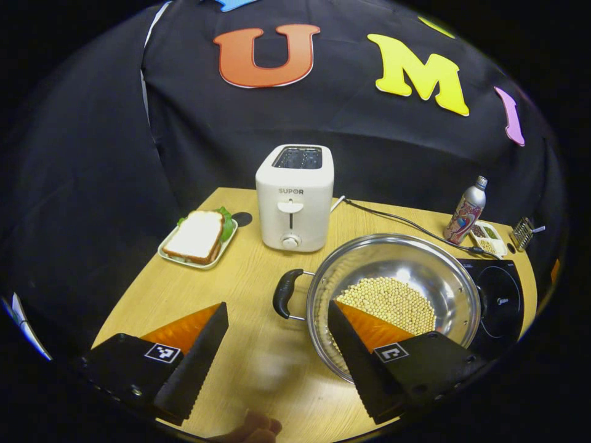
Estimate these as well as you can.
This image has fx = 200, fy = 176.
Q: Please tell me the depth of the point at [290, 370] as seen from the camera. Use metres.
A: I'd estimate 0.183 m.
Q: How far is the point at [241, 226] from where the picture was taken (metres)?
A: Close to 0.423 m.
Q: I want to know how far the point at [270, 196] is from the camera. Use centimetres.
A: 28.8 cm or so.
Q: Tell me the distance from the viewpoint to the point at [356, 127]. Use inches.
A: It's 19.3 in away.
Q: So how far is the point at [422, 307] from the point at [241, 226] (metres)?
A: ~0.401 m
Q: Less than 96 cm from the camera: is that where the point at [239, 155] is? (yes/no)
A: yes
